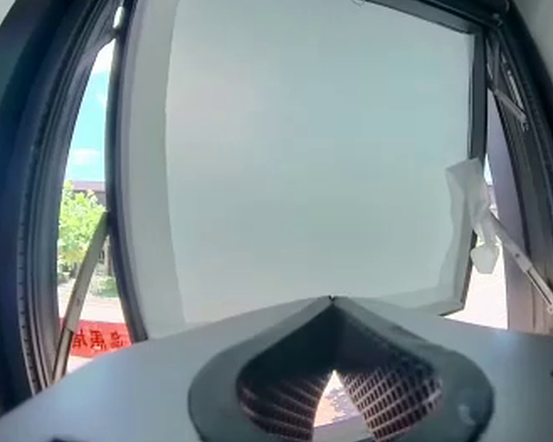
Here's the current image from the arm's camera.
Query: Tell me the distance between the camera and the surface at 525,207. Use centimetres. Tell me briefly.
Result: Roughly 40.4 cm.
Query: Work out how far the surface at 441,27 is from the surface at 294,34. Use centimetres. Answer in a sentence.
Result: The distance is about 38.4 cm.
Query: What's the range from the camera to the surface at 441,27, in centimetres? Tell me briefly.
Result: Maybe 41.3 cm.
Query: What's the camera depth reading for the surface at 531,310, in centimetres? Tell me briefly.
Result: 40.5 cm.
Query: In this photo, does the surface at 337,210 lie less than 100 cm from the point the shot was taken from? Return a boolean.
Result: true
